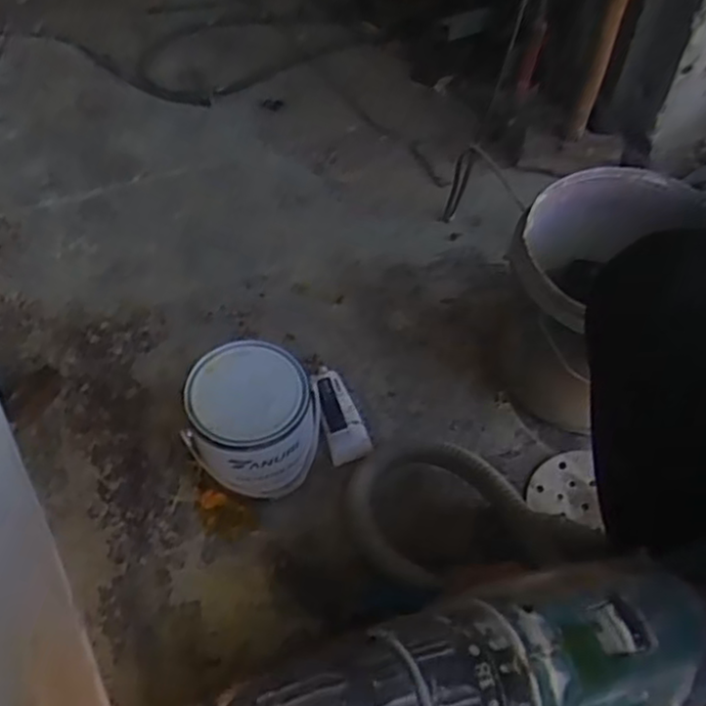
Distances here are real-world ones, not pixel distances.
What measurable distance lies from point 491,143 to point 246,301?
53.7cm

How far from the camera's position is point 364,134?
1.352 metres

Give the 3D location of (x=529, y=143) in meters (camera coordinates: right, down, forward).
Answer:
(0.302, -0.359, 1.249)

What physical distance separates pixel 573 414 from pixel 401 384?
24.3cm

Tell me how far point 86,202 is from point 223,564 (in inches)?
27.04

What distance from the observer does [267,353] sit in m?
0.886

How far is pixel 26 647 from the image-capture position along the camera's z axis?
295mm

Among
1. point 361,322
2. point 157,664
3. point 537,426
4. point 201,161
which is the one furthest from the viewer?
point 201,161

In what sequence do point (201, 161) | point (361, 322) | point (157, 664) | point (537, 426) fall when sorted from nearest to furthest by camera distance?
point (157, 664) → point (537, 426) → point (361, 322) → point (201, 161)

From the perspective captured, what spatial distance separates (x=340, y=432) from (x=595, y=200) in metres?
0.451

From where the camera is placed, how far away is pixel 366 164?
128.6cm

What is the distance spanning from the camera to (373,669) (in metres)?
0.194

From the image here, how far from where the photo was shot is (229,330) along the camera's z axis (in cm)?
109.9

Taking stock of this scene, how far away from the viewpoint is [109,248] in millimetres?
1204

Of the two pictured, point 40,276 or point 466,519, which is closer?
point 466,519

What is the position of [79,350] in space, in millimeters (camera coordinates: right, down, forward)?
(-408, -4, 1090)

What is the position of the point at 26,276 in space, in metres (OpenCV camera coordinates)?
(-0.523, -0.123, 1.171)

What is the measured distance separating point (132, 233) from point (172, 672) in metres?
0.706

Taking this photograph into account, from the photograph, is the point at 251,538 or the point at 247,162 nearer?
the point at 251,538

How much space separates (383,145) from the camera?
1322 mm

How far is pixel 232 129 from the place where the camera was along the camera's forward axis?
1354mm

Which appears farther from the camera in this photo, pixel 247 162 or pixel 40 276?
pixel 247 162

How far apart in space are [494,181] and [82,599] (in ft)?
2.936
